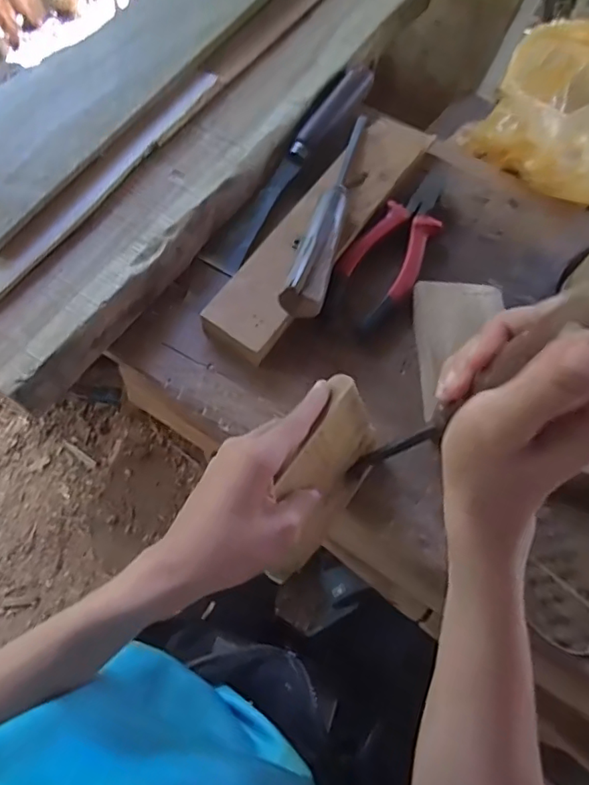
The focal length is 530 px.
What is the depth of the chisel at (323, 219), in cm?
44.9
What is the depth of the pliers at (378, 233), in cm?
46.5
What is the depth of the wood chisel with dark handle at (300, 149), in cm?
50.3
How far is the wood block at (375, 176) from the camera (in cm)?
46.2
